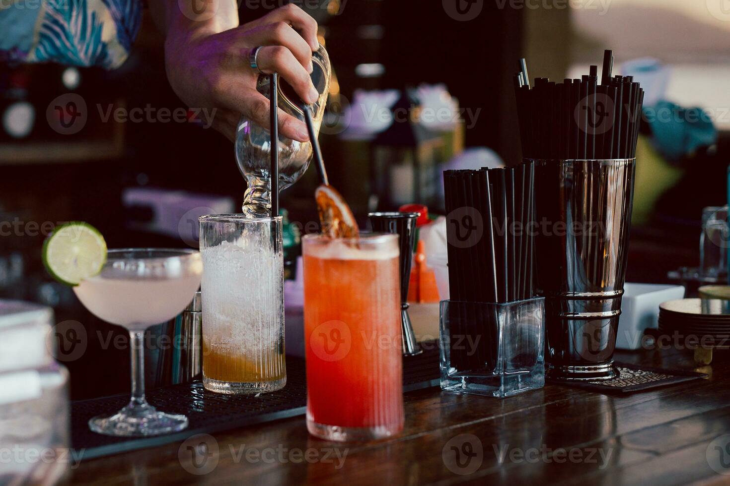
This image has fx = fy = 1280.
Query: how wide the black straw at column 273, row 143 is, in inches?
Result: 0.2 in.
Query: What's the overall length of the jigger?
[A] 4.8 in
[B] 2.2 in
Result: [A] 4.8 in
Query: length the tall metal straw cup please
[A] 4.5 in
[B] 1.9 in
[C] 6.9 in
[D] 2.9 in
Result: [C] 6.9 in
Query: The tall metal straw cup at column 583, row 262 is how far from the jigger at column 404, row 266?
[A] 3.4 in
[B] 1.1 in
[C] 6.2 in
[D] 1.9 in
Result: [C] 6.2 in
